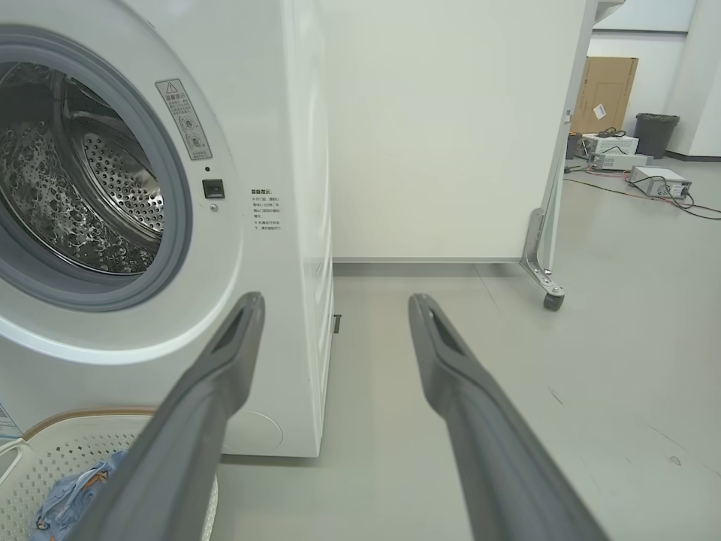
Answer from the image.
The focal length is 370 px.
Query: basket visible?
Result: Yes
